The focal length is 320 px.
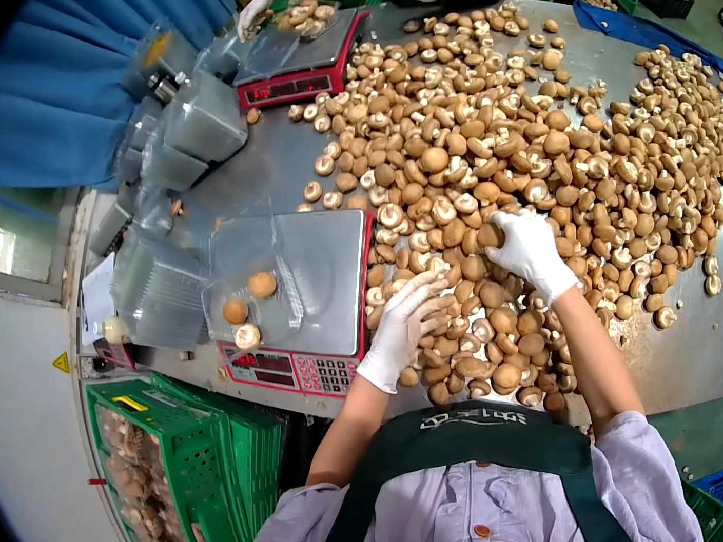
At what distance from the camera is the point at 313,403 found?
548 mm

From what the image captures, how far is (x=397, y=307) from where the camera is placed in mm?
371

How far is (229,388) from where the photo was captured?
24.23 inches

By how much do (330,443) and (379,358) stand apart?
0.440 feet

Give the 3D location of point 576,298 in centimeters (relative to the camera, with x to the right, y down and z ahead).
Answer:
(25.8, 3.3, 31.9)

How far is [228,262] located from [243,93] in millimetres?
462

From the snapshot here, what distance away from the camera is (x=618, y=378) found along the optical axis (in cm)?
26.0

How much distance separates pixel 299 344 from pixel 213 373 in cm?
32.1

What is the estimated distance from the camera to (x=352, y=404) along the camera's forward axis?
0.368 m

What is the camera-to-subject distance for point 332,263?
477mm

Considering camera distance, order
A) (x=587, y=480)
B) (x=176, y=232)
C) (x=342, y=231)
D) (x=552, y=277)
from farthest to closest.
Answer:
(x=176, y=232) > (x=342, y=231) > (x=552, y=277) > (x=587, y=480)

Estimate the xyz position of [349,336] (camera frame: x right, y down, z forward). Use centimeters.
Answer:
(-1.9, 9.3, 44.3)

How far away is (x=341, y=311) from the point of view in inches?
17.92

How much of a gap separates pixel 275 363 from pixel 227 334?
99 mm

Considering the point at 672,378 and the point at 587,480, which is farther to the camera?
the point at 672,378

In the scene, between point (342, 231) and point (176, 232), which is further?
point (176, 232)

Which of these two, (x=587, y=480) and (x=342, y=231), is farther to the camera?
(x=342, y=231)

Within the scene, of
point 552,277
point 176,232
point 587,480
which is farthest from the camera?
point 176,232

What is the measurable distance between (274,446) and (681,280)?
100.1cm

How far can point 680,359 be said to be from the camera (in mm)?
335

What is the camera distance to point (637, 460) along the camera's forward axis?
16.8 centimetres

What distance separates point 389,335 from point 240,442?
51.3 centimetres

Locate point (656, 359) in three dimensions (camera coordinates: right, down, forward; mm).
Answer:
(512, 162, 359)
